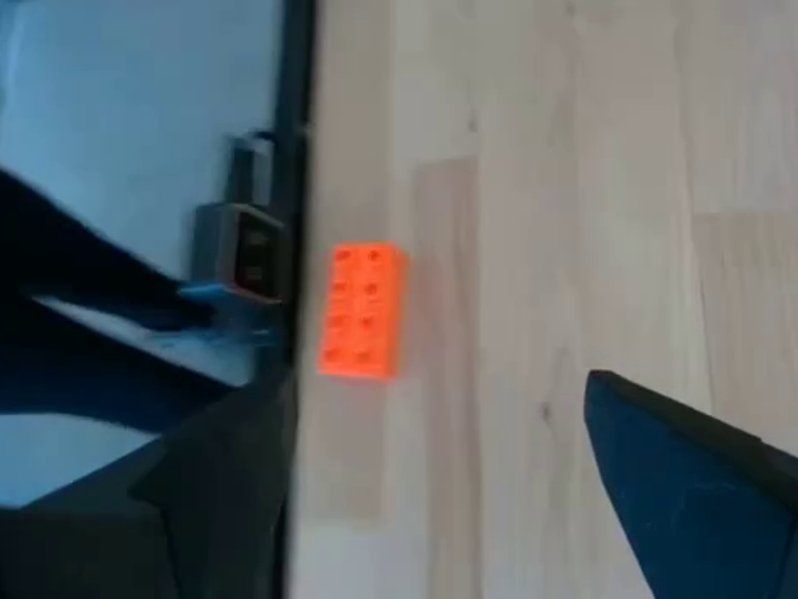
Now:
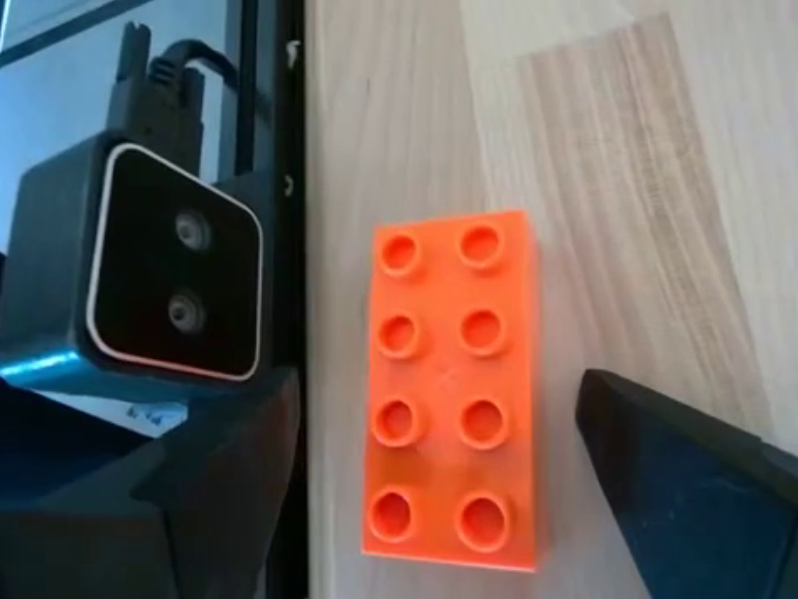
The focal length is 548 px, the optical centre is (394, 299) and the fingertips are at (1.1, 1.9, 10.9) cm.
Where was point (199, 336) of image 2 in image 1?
[261, 281]
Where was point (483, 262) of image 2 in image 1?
[375, 263]
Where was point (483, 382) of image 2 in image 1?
[370, 310]
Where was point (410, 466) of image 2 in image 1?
[340, 339]
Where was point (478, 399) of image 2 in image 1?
[368, 316]
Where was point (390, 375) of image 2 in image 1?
[335, 305]
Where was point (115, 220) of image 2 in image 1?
[237, 239]
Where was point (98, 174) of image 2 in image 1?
[231, 222]
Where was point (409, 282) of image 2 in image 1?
[345, 269]
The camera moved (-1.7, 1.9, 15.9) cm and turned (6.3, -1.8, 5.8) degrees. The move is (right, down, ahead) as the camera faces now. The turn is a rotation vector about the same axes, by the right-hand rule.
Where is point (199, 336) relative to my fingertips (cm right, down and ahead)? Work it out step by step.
Same point in image 1: (261, 281)
Lens distortion: small
Corrected for the turn = (261, 281) rotated by (-6.3, 1.8, -5.8) degrees = (281, 354)
Disparity in x = 281 - 199 = 82 px
Pixels from centre = 281 - 394 = -113 px
Depth = (focal length · move right - pixels from centre · move ahead) / disparity = (548 · (-1.7) - (-113) · 15.9) / 82 = (-931.6 - (-1796.7)) / 82 = 865.1 / 82 = 10.6 cm
Right of the camera = (x - centre x) · depth / focal length = (199 - 394) · 10.6 / 548 = -3.8 cm
Down from the camera = (y - centre y) · depth / focal length = (336 - 299) · 10.6 / 548 = 0.7 cm
From the fingertips = (right, down, depth) - fingertips = (-3.8, 0.7, 10.6) - (1.1, 1.9, 10.9) = (-4.9, -1.2, -0.3) cm
Between the fingers? maybe
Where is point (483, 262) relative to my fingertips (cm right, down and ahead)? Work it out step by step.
Same point in image 1: (375, 263)
Lens distortion: small
Corrected for the turn = (375, 263) rotated by (-6.3, 1.8, -5.8) degrees = (392, 324)
Disparity in x = 392 - 483 = -91 px
Pixels from centre = 392 - 394 = -2 px
Depth = (focal length · move right - pixels from centre · move ahead) / disparity = (548 · (-1.7) - (-2) · 15.9) / (-91) = (-931.6 - (-31.8)) / (-91) = -899.8 / (-91) = 9.9 cm
Right of the camera = (x - centre x) · depth / focal length = (483 - 394) · 9.9 / 548 = 1.6 cm
Down from the camera = (y - centre y) · depth / focal length = (262 - 299) · 9.9 / 548 = -0.7 cm
From the fingertips = (right, down, depth) - fingertips = (1.6, -0.7, 9.9) - (1.1, 1.9, 10.9) = (0.5, -2.6, -1.0) cm
Between the fingers? no
